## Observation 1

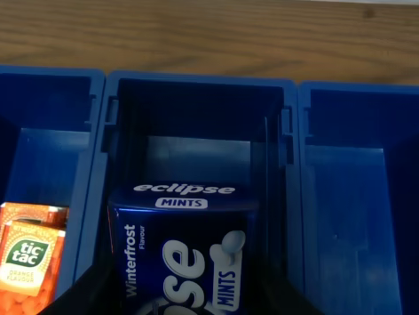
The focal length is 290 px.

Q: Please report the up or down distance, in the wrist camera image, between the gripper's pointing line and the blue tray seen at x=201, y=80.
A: 36 mm up
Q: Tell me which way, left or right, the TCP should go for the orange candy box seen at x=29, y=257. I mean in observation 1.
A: left
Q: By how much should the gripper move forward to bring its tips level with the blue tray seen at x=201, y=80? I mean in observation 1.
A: 84 mm
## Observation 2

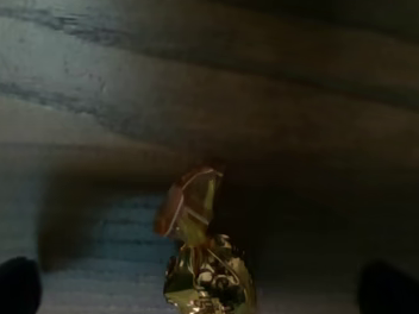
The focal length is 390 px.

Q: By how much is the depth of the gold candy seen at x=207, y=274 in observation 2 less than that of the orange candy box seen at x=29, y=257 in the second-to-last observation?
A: 75 mm
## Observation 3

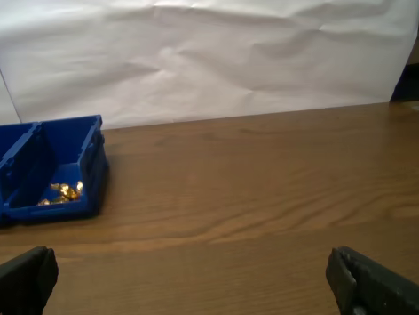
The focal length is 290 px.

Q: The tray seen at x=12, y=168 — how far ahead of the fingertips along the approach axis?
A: 226 mm
